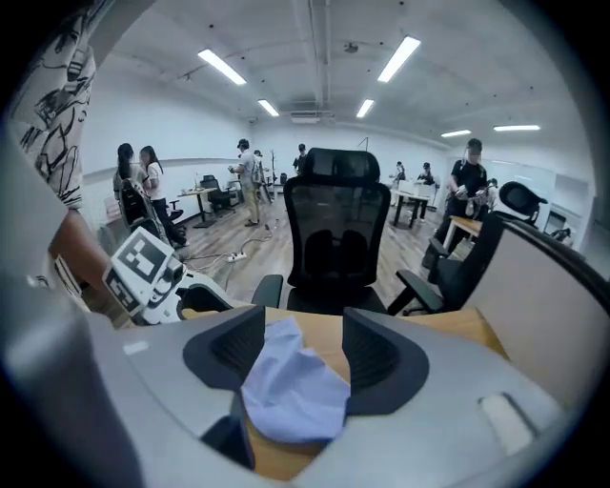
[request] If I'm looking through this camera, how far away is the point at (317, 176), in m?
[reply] 0.640 metres
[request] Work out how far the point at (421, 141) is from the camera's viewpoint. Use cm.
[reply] 373.0 centimetres
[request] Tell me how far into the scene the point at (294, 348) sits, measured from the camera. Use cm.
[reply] 20.3 centimetres
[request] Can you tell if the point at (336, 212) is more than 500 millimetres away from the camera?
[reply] yes
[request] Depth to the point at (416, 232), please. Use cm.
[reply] 267.7 centimetres
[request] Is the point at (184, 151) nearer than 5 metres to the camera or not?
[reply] yes
